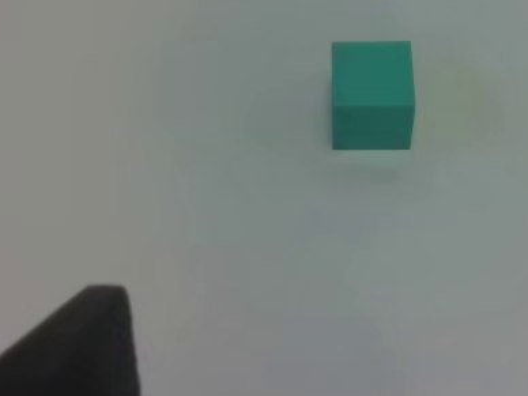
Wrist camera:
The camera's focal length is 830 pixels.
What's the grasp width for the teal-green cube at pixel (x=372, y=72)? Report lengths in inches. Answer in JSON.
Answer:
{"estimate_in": 1.5}
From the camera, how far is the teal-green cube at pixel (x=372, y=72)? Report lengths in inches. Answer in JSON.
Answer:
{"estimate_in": 15.9}
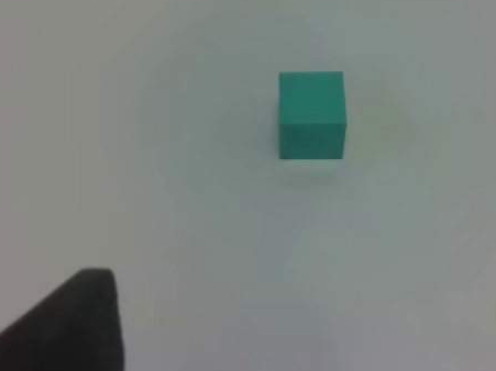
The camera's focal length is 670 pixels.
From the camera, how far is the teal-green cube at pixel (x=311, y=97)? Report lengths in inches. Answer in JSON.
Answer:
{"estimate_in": 15.9}
